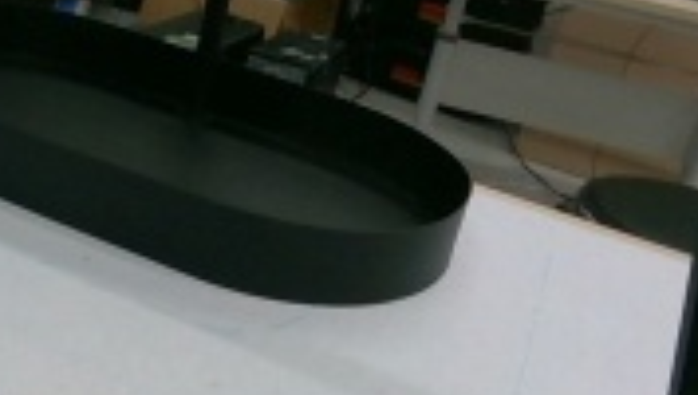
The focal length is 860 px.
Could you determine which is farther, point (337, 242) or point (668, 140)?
point (668, 140)

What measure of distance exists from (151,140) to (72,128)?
0.122ft

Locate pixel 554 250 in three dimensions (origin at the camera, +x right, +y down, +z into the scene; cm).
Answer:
(8.8, 2.4, 39.3)

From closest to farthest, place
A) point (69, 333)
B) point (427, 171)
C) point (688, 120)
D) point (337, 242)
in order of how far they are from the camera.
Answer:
point (69, 333) → point (337, 242) → point (427, 171) → point (688, 120)

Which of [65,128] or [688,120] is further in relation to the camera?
[688,120]

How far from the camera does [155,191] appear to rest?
286mm

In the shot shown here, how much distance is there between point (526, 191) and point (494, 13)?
0.536 metres

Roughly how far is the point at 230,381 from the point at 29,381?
0.187ft

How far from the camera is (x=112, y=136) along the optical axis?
39.0 cm

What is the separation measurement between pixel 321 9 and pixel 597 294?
2471 mm

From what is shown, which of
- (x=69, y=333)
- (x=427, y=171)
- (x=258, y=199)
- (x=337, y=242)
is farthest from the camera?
(x=427, y=171)

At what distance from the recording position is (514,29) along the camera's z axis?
2.528 meters

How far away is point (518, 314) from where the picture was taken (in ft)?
1.075

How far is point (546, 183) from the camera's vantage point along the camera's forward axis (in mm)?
2456

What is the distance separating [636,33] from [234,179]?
2.176 m

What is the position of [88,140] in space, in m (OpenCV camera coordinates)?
(-0.119, -0.026, 0.380)

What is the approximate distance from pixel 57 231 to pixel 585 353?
0.627 feet

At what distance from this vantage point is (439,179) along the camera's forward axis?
0.385 metres

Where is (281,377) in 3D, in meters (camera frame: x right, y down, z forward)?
(-0.020, 0.053, 0.252)

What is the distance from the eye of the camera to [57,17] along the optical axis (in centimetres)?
44.4

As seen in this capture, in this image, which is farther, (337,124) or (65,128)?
(337,124)

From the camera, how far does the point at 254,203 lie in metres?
0.360

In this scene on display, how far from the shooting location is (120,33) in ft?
1.446
